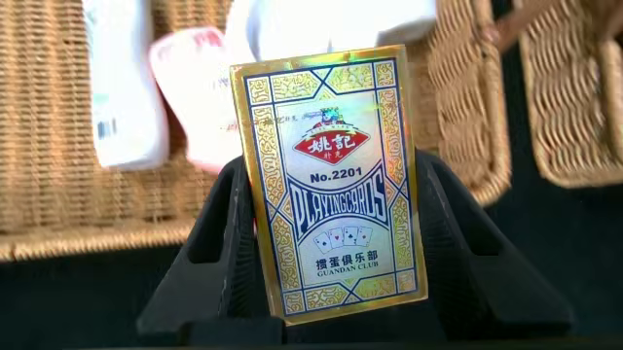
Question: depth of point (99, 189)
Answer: 8.6 in

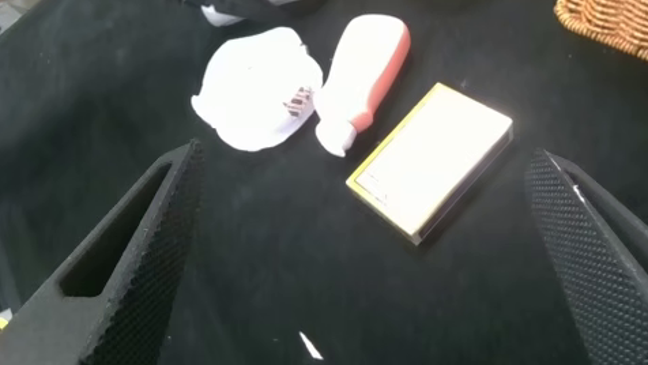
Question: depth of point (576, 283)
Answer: 3.9 in

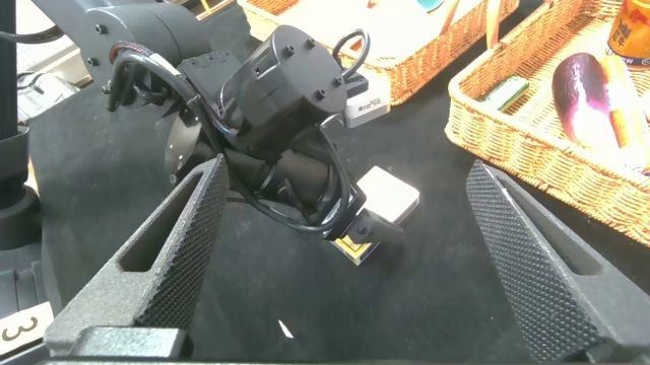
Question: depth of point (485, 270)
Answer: 11.5 in

